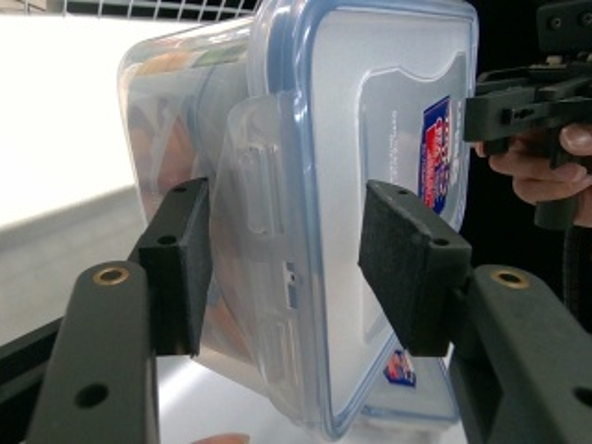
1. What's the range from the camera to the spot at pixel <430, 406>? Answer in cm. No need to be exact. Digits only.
37
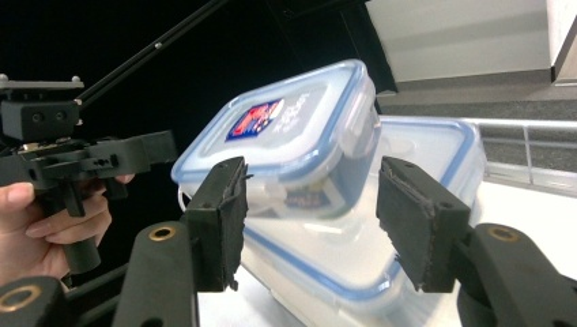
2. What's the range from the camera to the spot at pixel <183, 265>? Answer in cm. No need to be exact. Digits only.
6
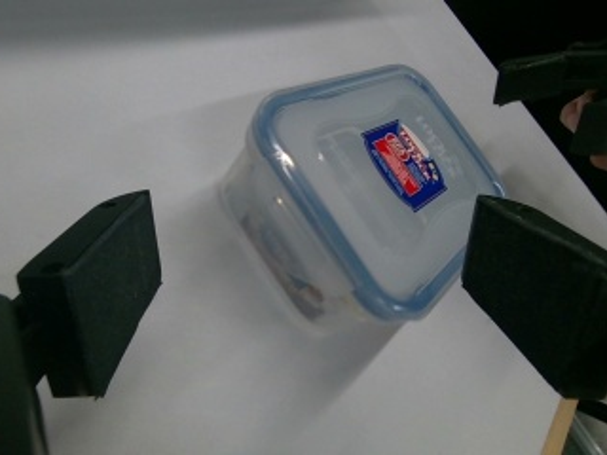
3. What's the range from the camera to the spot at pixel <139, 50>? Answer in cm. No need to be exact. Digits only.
19
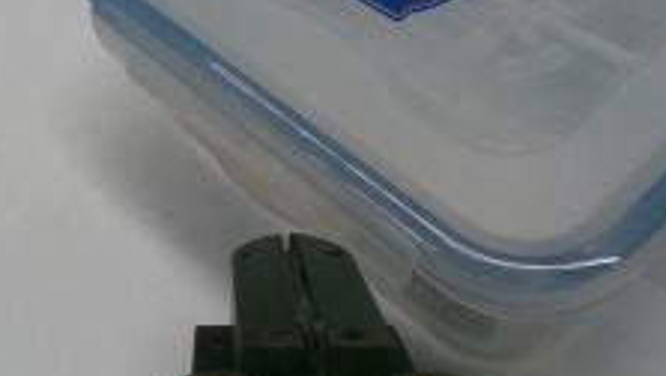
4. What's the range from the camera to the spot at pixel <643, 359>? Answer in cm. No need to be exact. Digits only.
13
